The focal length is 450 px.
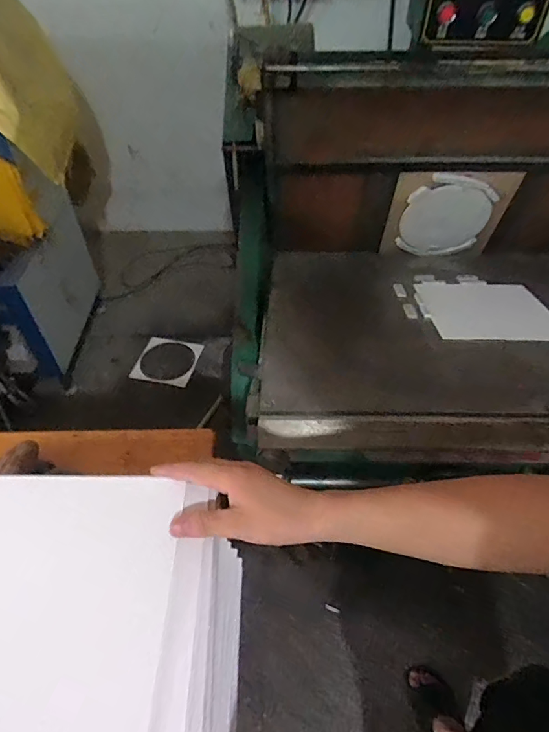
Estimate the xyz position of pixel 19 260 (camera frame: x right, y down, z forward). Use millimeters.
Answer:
(-921, -382, 1635)

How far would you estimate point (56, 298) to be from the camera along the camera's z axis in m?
1.804

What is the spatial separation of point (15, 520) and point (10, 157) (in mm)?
1483

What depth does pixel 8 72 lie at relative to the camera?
1401 millimetres

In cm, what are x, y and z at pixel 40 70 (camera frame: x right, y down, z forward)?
(-76.5, -96.6, 148.2)

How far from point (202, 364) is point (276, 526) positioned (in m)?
1.742

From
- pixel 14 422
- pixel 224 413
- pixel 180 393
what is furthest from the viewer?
pixel 180 393

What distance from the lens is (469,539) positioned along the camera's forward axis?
0.391 metres

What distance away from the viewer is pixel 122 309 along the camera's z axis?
2113mm

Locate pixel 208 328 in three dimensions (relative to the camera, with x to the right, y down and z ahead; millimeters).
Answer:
(-319, -179, 2180)

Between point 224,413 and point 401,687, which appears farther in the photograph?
point 401,687

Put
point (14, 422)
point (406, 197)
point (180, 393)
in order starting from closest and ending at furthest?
point (406, 197), point (14, 422), point (180, 393)

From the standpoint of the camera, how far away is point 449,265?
4.444 feet

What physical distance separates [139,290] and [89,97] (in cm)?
103.3

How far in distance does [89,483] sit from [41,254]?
1.528m

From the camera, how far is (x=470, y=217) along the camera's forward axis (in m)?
1.267

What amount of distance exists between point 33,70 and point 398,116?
3.896 ft

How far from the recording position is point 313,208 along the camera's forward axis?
1.278 meters

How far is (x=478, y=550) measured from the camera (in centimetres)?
39.1

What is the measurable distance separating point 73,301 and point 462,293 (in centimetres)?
151.9

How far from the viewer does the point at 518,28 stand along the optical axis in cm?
75.6

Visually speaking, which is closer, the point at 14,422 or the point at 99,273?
the point at 14,422

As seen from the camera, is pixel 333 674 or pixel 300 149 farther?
pixel 333 674
